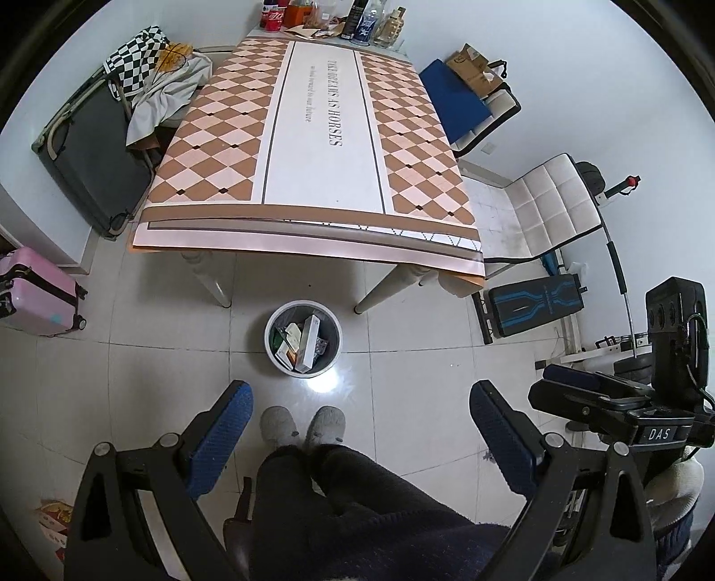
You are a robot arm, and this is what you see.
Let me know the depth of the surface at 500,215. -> Seen from the camera, the surface at 500,215 lies at a depth of 109.4 centimetres.
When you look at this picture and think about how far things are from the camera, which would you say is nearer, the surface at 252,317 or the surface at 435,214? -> Of the surface at 252,317 and the surface at 435,214, the shallower in depth is the surface at 435,214.
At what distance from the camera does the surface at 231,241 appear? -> The surface at 231,241 appears at a camera distance of 39.7 centimetres.
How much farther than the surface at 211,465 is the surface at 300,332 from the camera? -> The additional distance from the camera to the surface at 300,332, beyond the surface at 211,465, is 82.2 centimetres.
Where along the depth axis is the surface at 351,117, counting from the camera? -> The surface at 351,117 sits 54.5 centimetres from the camera.
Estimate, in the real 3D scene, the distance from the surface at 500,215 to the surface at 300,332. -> The distance separating the surface at 500,215 and the surface at 300,332 is roughly 99.5 centimetres.
